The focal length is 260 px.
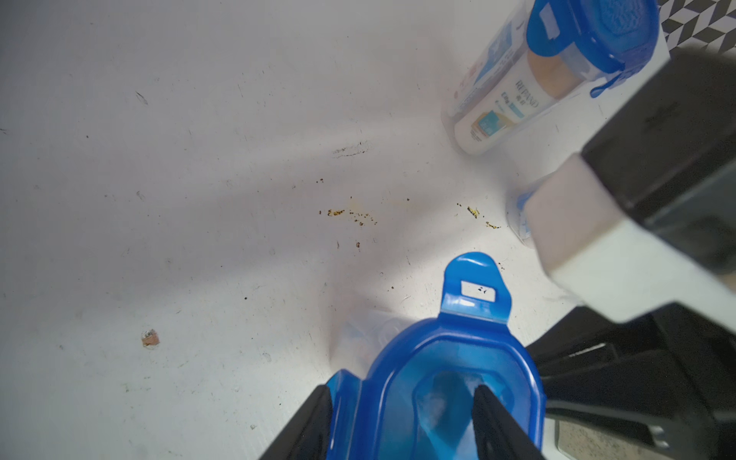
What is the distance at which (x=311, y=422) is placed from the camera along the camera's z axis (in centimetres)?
7.2

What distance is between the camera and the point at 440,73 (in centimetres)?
28.4

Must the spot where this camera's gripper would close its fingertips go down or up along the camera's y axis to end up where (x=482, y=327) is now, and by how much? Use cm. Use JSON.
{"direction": "up", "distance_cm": 2.0}

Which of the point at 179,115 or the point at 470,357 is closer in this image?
the point at 470,357

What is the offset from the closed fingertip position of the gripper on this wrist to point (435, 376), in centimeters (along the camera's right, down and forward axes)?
(1.7, -0.5, 0.1)

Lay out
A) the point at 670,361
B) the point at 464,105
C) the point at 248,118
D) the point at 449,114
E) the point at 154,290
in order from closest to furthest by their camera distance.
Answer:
the point at 670,361
the point at 154,290
the point at 248,118
the point at 464,105
the point at 449,114

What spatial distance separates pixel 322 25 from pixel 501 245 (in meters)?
0.275

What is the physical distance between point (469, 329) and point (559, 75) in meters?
0.172

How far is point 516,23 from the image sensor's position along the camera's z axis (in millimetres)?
181

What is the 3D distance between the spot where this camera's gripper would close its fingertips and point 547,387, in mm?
77

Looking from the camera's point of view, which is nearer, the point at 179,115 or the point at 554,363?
the point at 554,363

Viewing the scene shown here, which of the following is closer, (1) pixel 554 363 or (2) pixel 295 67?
(1) pixel 554 363

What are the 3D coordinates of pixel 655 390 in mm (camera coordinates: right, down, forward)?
(87, 44, 84)

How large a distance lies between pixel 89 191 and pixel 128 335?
97 mm

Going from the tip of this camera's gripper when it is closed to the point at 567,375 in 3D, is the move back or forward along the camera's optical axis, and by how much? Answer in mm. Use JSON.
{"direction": "forward", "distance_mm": 20}

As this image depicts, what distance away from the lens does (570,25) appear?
150 mm

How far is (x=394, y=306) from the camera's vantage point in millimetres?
243

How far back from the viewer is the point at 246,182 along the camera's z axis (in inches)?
8.33

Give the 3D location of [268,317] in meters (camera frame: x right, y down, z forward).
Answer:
(-0.099, 0.054, 0.208)

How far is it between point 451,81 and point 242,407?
0.354 m

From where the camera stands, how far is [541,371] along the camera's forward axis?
0.423 ft

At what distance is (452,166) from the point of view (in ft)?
0.914

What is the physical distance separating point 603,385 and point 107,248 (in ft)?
0.962

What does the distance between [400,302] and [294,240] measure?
109mm

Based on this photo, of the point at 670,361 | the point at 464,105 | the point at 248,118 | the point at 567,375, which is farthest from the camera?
the point at 464,105

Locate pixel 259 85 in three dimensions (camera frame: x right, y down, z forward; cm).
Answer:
(-11.3, -13.0, 22.2)

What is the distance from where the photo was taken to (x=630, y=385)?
90mm
